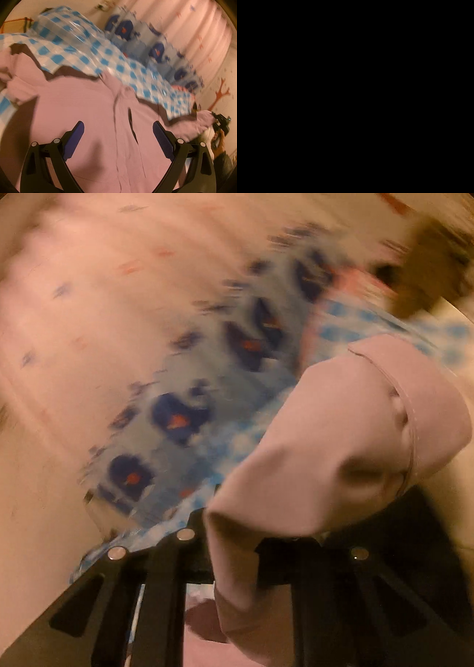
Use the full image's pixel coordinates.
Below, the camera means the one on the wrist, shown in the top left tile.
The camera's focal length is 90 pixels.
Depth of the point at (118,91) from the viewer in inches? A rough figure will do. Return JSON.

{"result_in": 15}

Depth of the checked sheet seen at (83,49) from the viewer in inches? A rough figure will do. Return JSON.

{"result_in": 17}

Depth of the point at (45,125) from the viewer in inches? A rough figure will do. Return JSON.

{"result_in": 5}

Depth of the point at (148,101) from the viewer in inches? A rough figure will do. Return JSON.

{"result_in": 17}

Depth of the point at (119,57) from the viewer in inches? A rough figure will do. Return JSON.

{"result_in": 25}

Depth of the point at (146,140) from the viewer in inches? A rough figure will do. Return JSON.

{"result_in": 10}

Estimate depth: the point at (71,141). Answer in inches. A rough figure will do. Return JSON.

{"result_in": 3}

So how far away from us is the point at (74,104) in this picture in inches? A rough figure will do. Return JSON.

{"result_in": 9}

